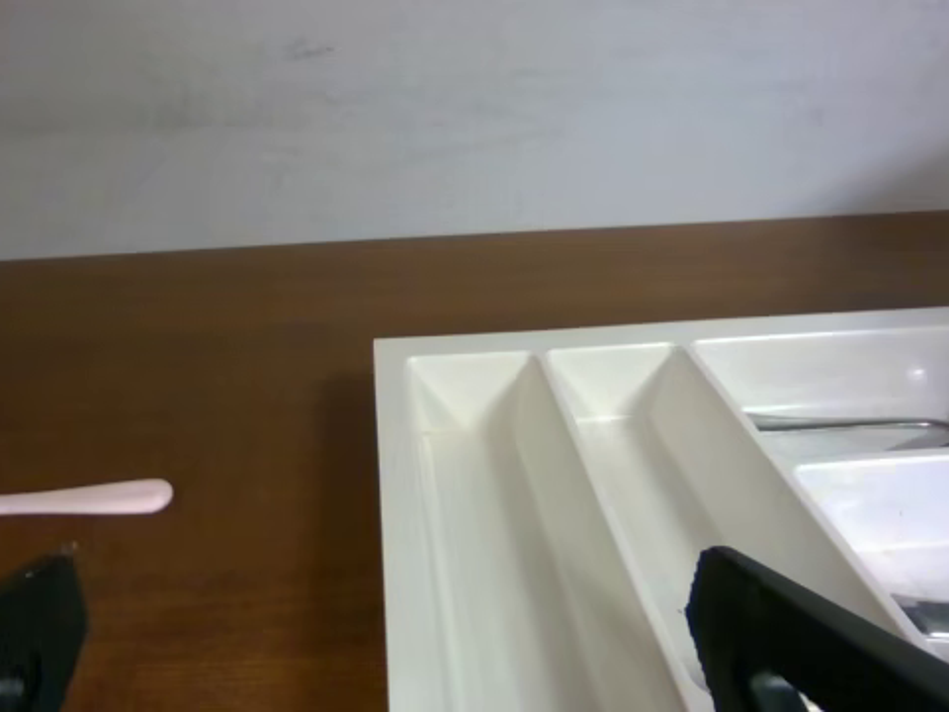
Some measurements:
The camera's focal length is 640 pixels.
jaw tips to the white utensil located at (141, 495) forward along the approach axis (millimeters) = 203
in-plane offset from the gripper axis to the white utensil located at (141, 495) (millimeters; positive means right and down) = [-134, 144]
